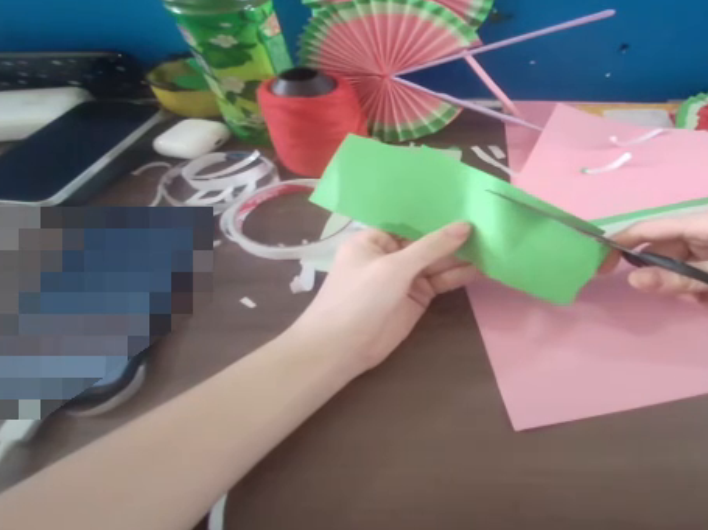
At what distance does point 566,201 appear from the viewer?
326mm

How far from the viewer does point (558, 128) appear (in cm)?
35.9

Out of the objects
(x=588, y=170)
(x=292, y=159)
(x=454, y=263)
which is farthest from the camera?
(x=292, y=159)

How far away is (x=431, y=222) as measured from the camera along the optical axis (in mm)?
265

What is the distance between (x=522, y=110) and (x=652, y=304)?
0.808 feet

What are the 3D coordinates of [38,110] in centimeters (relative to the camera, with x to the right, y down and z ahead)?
(-23.9, -16.4, 44.5)

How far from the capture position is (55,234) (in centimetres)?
34.4

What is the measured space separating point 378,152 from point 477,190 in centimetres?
5.9

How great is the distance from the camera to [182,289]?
334mm

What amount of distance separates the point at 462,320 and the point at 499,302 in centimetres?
2.6

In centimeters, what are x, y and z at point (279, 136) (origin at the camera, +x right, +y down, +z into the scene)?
(-5.1, -12.1, 36.1)

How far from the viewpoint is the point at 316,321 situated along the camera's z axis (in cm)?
24.8

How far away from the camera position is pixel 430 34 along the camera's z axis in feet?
1.112

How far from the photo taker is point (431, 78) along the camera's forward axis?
1.363ft

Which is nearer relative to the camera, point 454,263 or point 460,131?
point 454,263

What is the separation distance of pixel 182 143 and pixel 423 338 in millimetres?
282

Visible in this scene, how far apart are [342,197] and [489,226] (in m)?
0.081

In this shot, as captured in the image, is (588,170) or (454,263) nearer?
(454,263)

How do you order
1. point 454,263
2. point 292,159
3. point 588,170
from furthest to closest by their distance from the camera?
point 292,159, point 588,170, point 454,263

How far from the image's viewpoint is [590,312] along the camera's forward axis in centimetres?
27.0

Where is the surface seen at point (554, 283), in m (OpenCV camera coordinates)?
(0.102, 0.014, 0.244)

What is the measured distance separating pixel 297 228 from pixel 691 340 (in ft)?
0.855

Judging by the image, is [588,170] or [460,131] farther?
[460,131]
